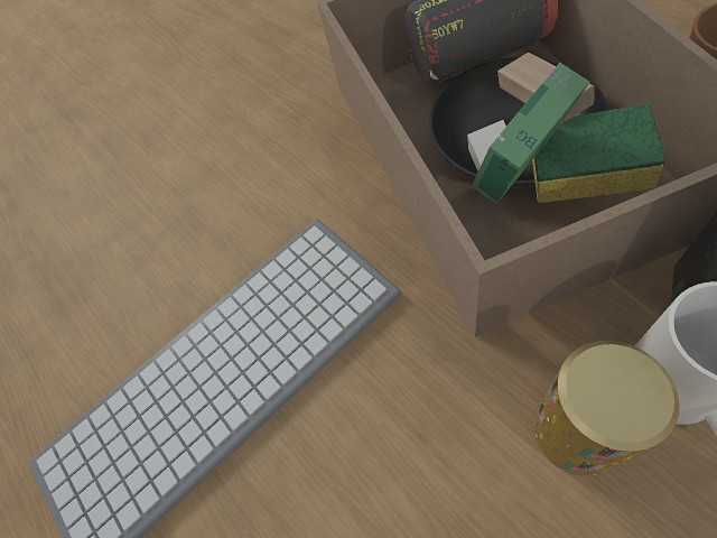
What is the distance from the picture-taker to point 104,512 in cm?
41.0

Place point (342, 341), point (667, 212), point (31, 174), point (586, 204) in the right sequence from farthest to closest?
point (31, 174) > point (586, 204) > point (342, 341) > point (667, 212)

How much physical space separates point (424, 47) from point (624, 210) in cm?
29.2

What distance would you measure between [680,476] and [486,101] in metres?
0.410

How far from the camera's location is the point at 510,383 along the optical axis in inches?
16.49

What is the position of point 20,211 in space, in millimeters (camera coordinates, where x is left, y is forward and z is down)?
(441, 636, -75)

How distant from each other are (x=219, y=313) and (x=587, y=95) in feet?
1.298

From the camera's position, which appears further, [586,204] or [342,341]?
[586,204]

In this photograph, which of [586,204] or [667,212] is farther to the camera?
[586,204]

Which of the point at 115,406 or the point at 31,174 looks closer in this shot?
the point at 115,406

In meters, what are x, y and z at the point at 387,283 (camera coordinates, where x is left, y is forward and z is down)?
(-0.028, 0.472, 0.014)

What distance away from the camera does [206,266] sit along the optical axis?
538 mm

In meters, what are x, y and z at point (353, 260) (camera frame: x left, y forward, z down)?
(0.005, 0.488, -0.008)

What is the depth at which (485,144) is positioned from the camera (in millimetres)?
465

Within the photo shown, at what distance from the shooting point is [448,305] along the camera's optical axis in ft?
1.524

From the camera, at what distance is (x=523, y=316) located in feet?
1.463

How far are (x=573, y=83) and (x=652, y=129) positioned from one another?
98 millimetres

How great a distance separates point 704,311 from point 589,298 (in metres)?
0.097

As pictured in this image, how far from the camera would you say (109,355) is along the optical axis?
50.4 centimetres

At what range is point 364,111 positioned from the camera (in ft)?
1.724

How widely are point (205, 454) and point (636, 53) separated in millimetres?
542

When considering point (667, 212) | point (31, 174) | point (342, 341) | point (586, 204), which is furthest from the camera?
point (31, 174)

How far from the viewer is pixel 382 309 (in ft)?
1.526
